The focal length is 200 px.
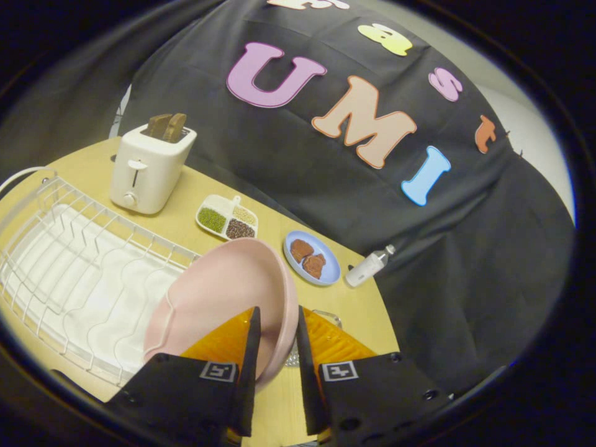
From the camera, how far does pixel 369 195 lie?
84.4cm

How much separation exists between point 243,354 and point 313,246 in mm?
580

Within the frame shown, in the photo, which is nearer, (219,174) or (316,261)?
(316,261)

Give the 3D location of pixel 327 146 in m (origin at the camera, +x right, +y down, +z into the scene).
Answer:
(0.119, -0.341, 0.735)

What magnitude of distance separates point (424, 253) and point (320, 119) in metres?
0.968

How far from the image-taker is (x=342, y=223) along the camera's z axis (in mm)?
902

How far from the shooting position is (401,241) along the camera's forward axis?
957mm

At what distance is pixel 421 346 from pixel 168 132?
1.396 m

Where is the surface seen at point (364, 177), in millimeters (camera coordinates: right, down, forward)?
(282, -220, 806)

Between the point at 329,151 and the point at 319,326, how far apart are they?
757 mm

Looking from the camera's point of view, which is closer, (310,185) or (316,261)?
(316,261)

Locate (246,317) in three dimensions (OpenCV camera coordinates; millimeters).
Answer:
(-34, 73, 122)

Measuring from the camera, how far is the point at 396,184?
822 mm

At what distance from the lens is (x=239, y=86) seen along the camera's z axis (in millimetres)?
566

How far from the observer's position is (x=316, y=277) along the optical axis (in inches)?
20.68

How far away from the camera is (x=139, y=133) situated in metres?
0.276

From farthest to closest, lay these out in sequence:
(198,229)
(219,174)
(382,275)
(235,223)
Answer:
(382,275) > (219,174) > (235,223) > (198,229)

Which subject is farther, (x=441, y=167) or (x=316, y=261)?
(x=441, y=167)

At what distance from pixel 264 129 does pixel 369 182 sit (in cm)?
48.9

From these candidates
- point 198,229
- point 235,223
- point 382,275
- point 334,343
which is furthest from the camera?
point 382,275

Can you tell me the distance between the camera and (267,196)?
2.745ft

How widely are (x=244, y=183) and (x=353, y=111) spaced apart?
1.828ft

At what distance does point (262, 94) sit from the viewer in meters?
0.599
